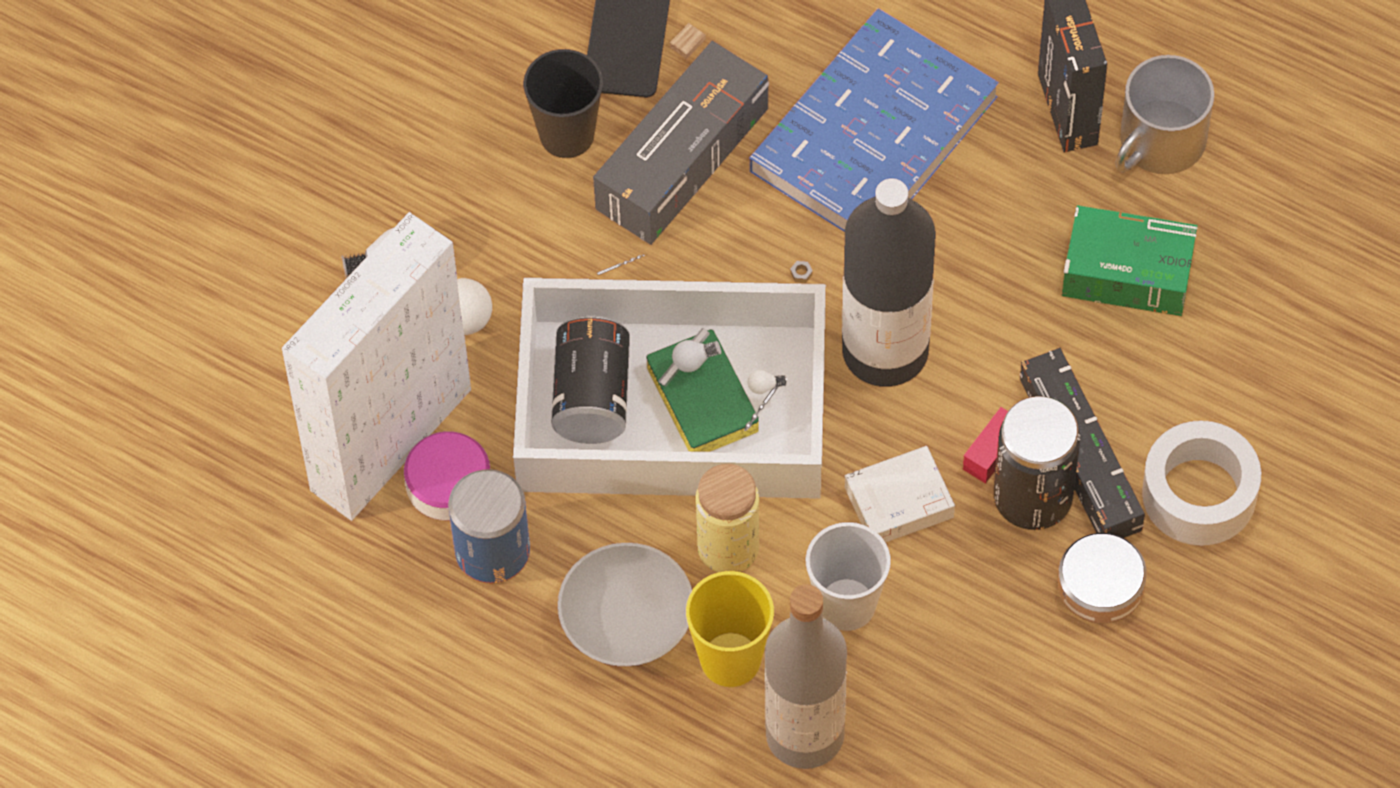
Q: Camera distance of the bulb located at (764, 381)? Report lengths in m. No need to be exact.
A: 4.6 meters
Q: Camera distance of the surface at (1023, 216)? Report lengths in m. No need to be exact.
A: 4.8 meters
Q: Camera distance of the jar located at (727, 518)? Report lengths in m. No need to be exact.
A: 4.5 meters
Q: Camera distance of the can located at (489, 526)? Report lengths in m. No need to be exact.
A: 4.5 meters
